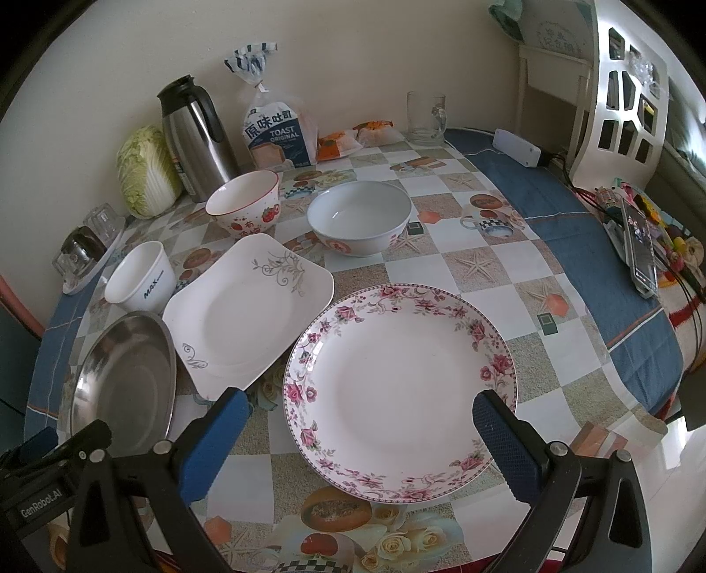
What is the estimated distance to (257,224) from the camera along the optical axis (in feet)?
1.11

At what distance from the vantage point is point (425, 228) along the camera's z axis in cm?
33.0

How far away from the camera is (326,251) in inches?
12.80

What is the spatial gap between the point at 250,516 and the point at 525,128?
3.032 ft

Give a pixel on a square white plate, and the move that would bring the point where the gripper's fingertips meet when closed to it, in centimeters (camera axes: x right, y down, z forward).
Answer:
[247, 304], offset (-12.4, -4.4, 15.6)

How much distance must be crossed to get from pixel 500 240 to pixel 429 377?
0.685ft

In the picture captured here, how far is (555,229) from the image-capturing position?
0.31 metres

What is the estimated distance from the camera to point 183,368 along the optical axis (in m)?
0.25

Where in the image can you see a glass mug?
(425, 117)

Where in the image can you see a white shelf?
(626, 96)

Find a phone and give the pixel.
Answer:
(639, 242)

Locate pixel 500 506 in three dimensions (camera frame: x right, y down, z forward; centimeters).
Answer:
(10.9, 15.0, 14.5)

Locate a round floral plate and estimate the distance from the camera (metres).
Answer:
(396, 387), 0.216 metres

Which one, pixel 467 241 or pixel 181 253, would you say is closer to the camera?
pixel 467 241

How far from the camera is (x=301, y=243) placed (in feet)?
1.11

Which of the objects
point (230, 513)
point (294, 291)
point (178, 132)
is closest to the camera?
point (230, 513)

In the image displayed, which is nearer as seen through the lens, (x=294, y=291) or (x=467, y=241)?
(x=294, y=291)

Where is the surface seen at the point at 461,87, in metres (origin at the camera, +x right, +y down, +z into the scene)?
(0.247, -0.533, 0.448)

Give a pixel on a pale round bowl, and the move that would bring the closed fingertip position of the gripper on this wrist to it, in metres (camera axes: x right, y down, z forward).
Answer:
(359, 220), offset (0.001, -0.144, 0.181)

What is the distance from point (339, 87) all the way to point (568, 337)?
61.5 centimetres

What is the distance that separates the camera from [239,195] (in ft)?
1.22

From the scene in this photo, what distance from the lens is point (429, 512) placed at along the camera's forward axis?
0.496 ft

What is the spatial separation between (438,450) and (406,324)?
4.57 inches
